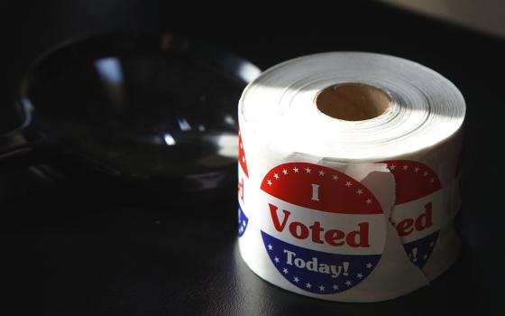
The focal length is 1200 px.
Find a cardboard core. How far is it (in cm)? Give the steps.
Location: (353, 101)
Edge pixels: (316, 101), (390, 102)
Apparent size = √((390 - 316)² + (102 - 101)²) = 74 px
Real size ≈ 2.7 cm
Distance from the camera = focal length · real size / apparent size = 1200 · 2.7 / 74 = 43.8 cm
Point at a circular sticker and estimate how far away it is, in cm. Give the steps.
Location: (320, 227)
Edge pixels: (271, 169), (363, 279)
Apparent size = √((363 - 271)² + (279 - 169)²) = 143 px
Real size ≈ 4.8 cm
Distance from the camera = focal length · real size / apparent size = 1200 · 4.8 / 143 = 40.3 cm
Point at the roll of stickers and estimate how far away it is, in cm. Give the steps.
Location: (350, 175)
Edge pixels: (341, 300), (357, 52)
Apparent size = √((357 - 341)² + (300 - 52)²) = 249 px
Real size ≈ 8.4 cm
Distance from the camera = focal length · real size / apparent size = 1200 · 8.4 / 249 = 40.5 cm
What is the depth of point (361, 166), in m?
0.386
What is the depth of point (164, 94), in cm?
51.5
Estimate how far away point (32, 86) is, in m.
0.500
